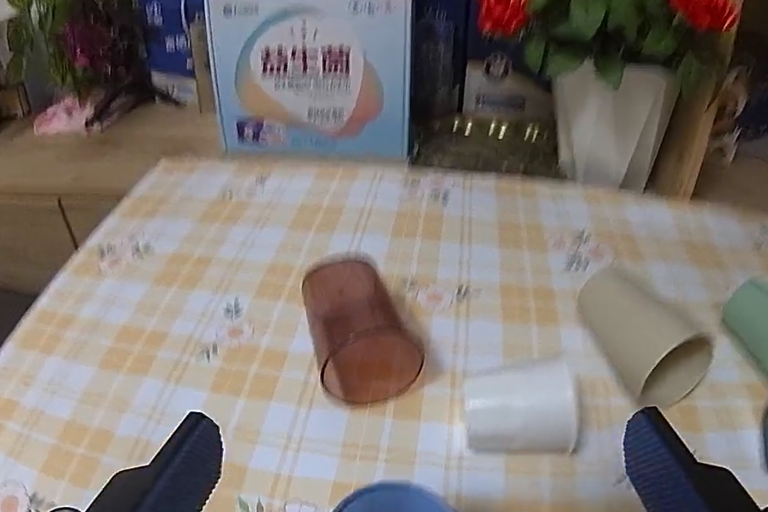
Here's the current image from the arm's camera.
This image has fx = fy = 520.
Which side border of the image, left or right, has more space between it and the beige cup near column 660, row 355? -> left
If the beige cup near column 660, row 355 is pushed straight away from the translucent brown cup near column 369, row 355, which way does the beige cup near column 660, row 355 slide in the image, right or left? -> right
